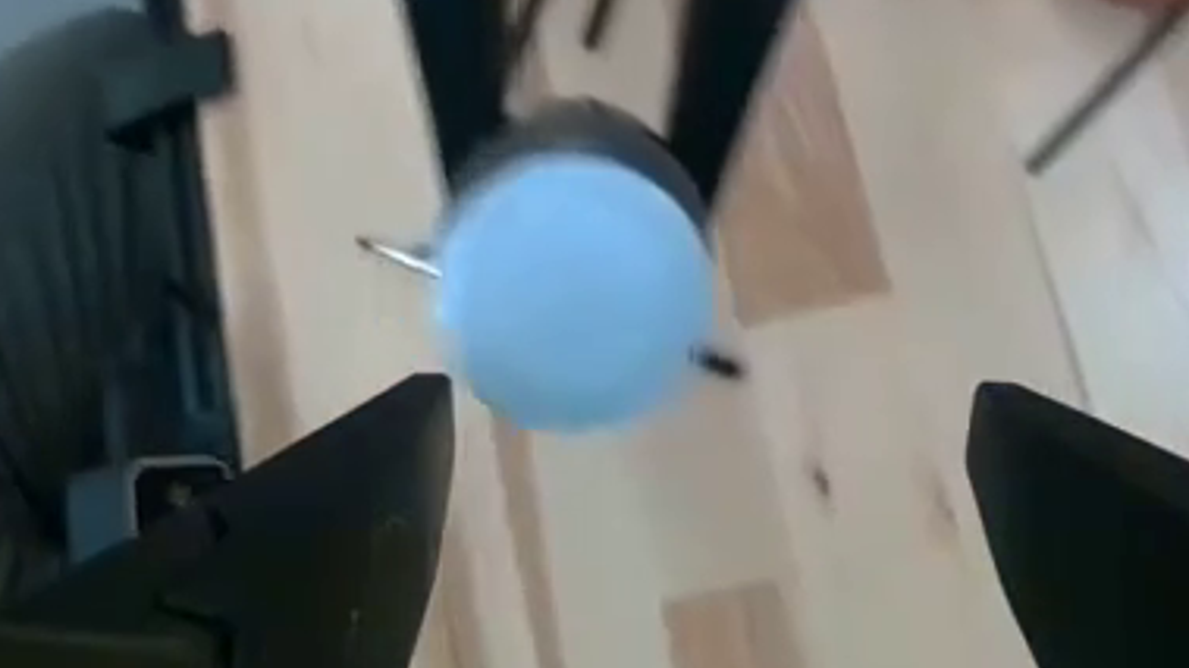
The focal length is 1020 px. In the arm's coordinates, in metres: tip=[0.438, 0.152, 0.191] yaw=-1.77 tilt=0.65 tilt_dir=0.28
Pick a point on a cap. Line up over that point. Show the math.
Cap: at (569, 290)
Spot straight below the gripper: (716, 418)
Offset right in the image ~ -0.008 m
Offset up in the image ~ 0.011 m
Image right, in the arm's axes = (cos(yaw), sin(yaw)) = (cos(-1.77), sin(-1.77)) = (-0.198, -0.980)
Image up, in the arm's axes = (-sin(yaw), cos(yaw)) = (0.980, -0.198)
Move = offset right * image right + offset up * image up = -0.008 * (-0.198, -0.980) + 0.011 * (0.980, -0.198) = (0.012, 0.006) m
New position = tip + move = (0.438, 0.152) + (0.012, 0.006) = (0.450, 0.158) m
Distance to move = sqrt(0.012**2 + 0.006**2) = 0.013 m
Lined up to begin with (within 0.02 m)? 0.013 < 0.02, so yes
